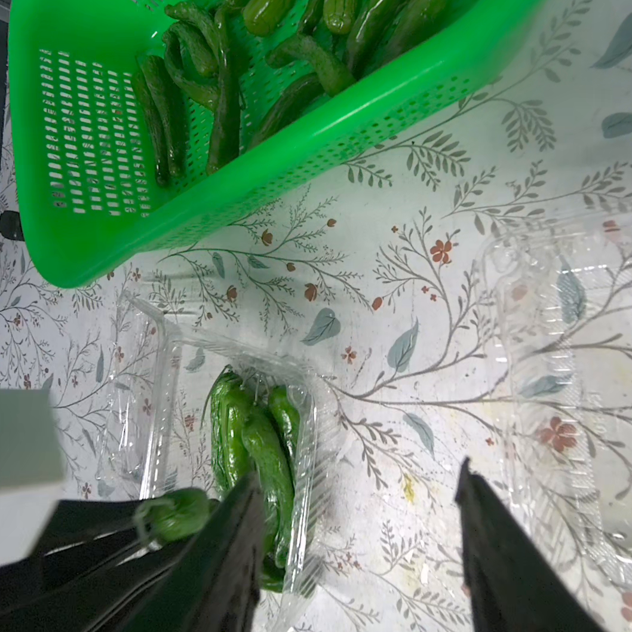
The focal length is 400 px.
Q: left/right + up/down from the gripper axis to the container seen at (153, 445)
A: left by 18.9 cm, then down by 20.3 cm
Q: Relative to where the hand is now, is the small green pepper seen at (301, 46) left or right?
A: left
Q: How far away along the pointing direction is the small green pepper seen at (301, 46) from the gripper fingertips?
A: 23.0 cm
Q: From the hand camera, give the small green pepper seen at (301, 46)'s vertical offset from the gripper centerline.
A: up by 9.1 cm
